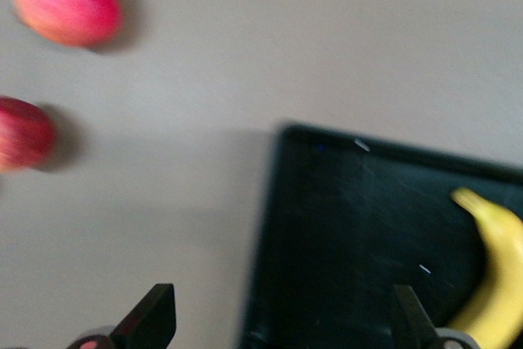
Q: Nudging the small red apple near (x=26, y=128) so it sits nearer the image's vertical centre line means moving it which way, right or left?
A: right
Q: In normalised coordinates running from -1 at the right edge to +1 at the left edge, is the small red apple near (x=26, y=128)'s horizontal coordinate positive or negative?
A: positive
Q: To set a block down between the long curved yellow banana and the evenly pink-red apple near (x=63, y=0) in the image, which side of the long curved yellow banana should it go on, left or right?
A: left
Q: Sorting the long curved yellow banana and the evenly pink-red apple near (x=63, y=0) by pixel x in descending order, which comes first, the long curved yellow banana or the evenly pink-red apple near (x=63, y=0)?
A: the long curved yellow banana
